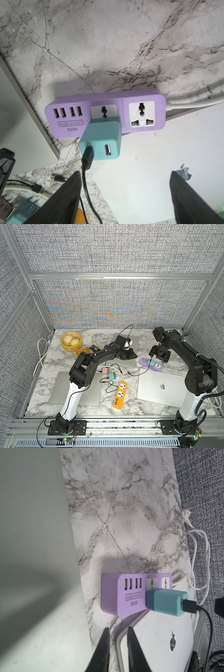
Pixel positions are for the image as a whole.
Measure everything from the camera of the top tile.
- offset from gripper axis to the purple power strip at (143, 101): 2.1cm to the right, then 2.5cm up
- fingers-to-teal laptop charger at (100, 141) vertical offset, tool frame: 0.4cm up
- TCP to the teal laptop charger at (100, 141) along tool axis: 3.7cm
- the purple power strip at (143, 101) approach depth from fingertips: 8.5cm
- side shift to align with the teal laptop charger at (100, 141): 2.7cm to the left
